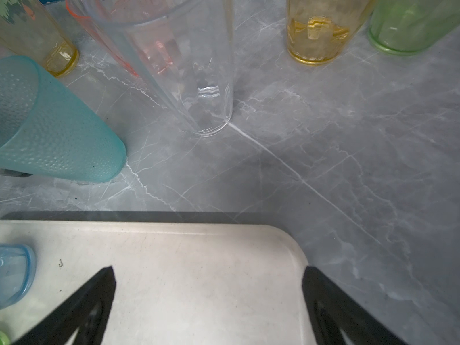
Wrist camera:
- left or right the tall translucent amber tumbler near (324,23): Right
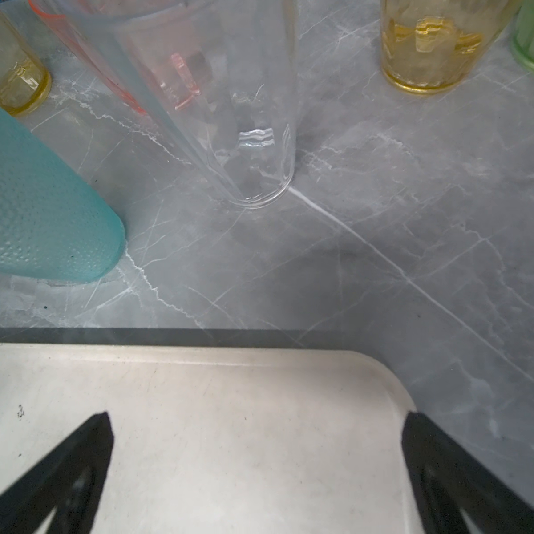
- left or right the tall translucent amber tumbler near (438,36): Right
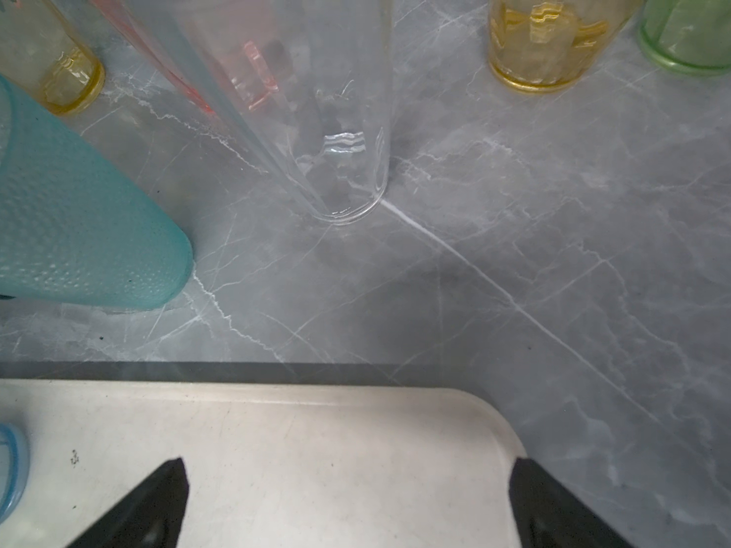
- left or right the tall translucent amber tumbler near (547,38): Right
